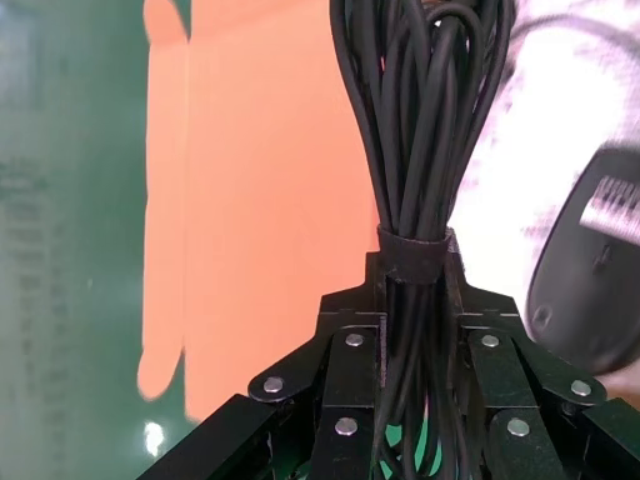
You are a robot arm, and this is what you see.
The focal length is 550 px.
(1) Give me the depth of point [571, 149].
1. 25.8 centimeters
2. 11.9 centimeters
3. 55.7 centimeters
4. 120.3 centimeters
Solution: 1
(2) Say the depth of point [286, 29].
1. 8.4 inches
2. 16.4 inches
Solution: 2
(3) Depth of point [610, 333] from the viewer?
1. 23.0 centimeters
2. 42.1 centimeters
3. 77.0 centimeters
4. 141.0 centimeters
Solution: 1
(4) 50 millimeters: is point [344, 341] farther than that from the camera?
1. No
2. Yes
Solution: 2
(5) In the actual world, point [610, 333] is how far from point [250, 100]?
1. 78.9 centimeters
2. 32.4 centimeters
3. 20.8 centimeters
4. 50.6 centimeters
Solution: 2
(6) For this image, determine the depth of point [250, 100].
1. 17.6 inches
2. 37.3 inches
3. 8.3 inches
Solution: 1
